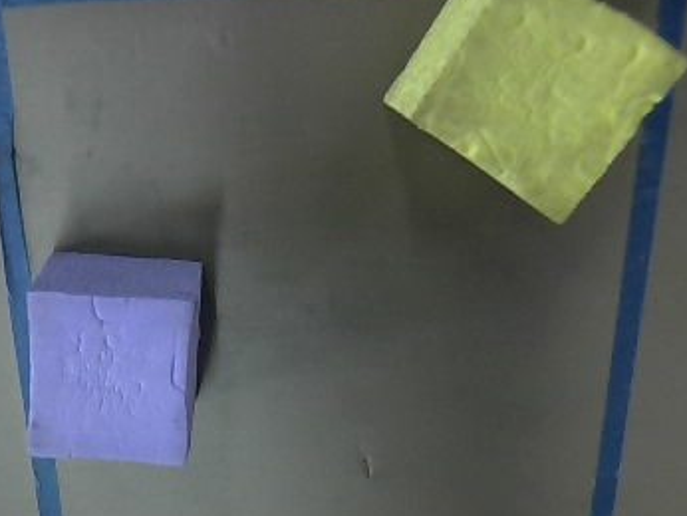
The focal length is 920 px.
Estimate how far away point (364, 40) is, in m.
0.326
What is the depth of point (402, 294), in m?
0.363
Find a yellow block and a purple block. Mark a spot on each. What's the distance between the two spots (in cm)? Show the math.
Yellow block: at (537, 80), depth ≈ 27.5 cm
Purple block: at (112, 318), depth ≈ 30.6 cm
Offset across the image ≈ 14.8 cm
Depth offset = 30.6 − 27.5 = 3.1 cm
Straight-line distance = √(offset across the image² + depth offset²) = √(14.8² + 3.1²) = 15.1 cm
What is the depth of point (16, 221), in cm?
35.3
